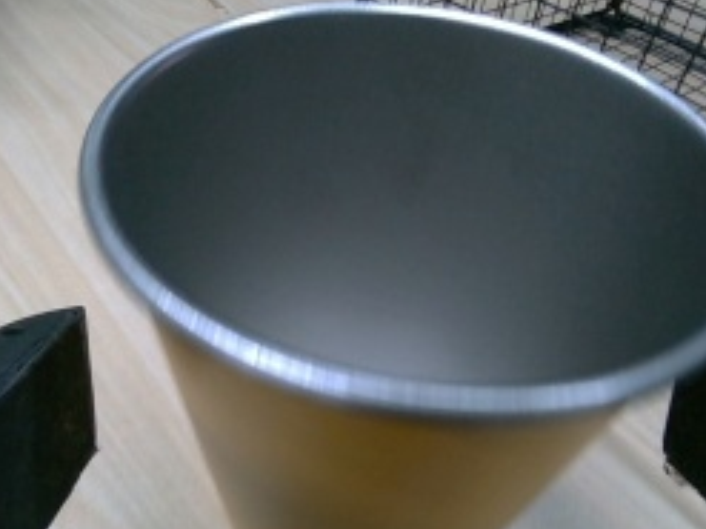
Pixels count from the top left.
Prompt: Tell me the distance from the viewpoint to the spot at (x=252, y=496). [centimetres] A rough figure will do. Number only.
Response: 9

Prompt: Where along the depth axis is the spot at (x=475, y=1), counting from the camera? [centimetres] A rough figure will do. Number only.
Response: 40

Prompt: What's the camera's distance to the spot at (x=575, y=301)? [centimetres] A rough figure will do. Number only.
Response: 11

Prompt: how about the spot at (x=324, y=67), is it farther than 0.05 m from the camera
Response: yep

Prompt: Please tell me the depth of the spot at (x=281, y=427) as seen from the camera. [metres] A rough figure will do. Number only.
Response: 0.06

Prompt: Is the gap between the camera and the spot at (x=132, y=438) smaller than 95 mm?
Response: nope

